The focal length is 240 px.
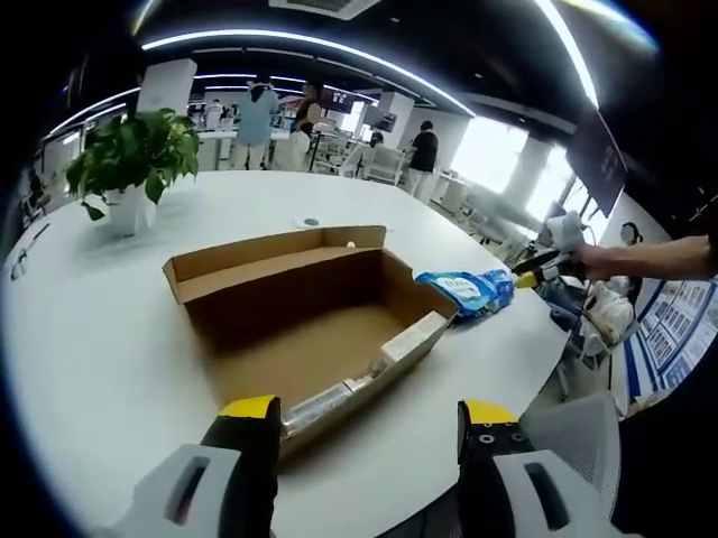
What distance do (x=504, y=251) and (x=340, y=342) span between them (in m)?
2.271

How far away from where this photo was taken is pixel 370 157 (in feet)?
9.177

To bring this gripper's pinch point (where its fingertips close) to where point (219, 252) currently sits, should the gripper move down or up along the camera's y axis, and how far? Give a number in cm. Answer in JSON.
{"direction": "up", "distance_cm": 11.1}

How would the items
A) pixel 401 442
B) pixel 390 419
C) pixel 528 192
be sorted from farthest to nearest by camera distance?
1. pixel 528 192
2. pixel 390 419
3. pixel 401 442

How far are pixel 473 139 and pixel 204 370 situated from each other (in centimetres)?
537.9

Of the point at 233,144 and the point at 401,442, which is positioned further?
the point at 233,144

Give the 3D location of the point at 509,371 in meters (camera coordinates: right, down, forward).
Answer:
(0.252, 0.143, 0.355)

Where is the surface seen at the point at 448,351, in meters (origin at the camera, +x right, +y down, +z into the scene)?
(0.125, 0.095, 0.355)

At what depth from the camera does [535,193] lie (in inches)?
124.80

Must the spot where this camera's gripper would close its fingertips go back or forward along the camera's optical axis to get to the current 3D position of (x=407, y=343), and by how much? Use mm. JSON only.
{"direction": "forward", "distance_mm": 128}

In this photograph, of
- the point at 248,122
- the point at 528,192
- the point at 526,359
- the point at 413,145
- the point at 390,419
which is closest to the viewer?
the point at 390,419

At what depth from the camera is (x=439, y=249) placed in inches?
26.77

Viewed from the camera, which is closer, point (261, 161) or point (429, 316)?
point (429, 316)

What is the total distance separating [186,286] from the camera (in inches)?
9.23

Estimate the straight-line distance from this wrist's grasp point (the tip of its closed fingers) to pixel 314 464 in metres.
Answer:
0.136

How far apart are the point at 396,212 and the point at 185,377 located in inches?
31.94

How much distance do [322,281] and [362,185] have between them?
0.878 meters

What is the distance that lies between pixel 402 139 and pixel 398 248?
5918 millimetres

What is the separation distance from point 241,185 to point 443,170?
423.9 centimetres

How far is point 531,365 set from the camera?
382mm

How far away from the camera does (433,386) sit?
0.966 ft

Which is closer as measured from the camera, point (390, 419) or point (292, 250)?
point (390, 419)

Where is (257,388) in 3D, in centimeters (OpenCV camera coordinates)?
(-12.0, 10.3, 21.8)

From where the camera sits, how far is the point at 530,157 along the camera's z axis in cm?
305.0

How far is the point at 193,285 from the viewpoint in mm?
236

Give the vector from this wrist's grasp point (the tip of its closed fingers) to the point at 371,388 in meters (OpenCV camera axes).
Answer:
(0.005, 0.046, 0.099)

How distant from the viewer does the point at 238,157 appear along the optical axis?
6.715ft
